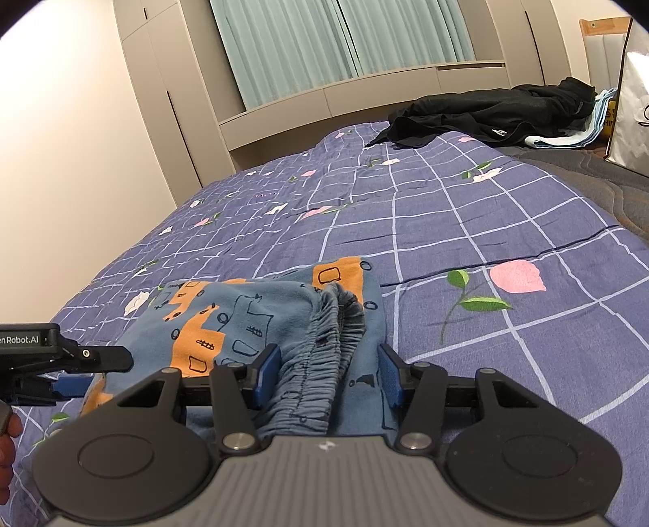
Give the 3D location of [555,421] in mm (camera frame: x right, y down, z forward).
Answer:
(55, 34, 52)

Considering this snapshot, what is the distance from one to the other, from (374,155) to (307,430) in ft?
2.158

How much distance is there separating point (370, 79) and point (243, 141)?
34.02 inches

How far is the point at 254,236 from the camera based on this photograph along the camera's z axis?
43.0cm

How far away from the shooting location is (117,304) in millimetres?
378

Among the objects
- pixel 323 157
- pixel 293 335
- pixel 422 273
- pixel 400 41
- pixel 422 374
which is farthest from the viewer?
pixel 400 41

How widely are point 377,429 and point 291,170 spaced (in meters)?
0.877

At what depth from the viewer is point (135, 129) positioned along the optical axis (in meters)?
1.541

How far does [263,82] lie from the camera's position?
6.080 ft

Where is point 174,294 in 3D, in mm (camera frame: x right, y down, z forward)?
(-137, 12, 244)

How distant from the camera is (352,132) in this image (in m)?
1.060

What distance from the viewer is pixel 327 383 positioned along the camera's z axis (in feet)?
0.384

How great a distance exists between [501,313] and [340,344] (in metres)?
0.095

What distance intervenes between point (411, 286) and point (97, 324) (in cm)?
42.9

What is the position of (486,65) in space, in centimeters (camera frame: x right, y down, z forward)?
(95.9, -130.6, 127.2)

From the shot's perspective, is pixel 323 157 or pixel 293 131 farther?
pixel 293 131

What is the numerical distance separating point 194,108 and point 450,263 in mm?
1985

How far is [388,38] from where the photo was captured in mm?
1569

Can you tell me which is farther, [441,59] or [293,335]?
[441,59]

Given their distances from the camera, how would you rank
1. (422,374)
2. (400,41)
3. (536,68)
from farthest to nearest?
1. (400,41)
2. (536,68)
3. (422,374)

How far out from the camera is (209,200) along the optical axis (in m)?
0.876

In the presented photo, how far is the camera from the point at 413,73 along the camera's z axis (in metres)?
1.368

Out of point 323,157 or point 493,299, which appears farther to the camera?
point 323,157
